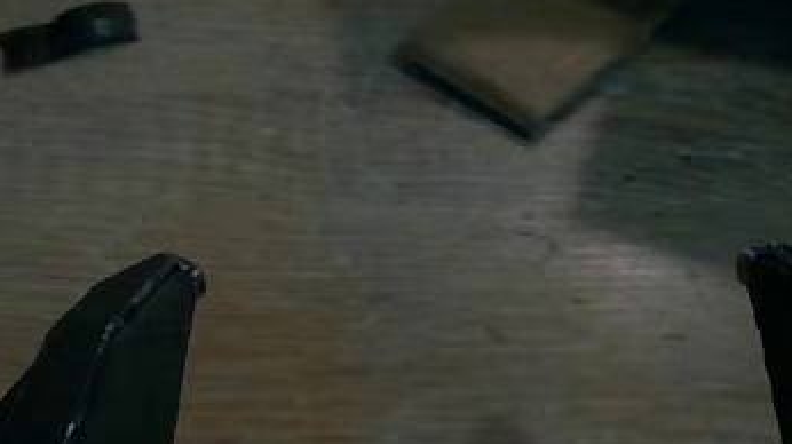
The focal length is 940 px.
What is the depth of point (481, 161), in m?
0.176
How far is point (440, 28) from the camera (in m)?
0.199
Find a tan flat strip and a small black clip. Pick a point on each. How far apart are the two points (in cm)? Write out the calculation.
Tan flat strip: at (550, 40), depth: about 19.6 cm
Small black clip: at (67, 30), depth: about 20.0 cm
Gap in the image plane: about 10.2 cm
Depth gap = 20.0 - 19.6 = 0.4 cm
Distance = sqrt(gap in the image plane^2 + depth gap^2) = sqrt(10.2^2 + 0.4^2) = 10.2 cm
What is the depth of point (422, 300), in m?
0.151
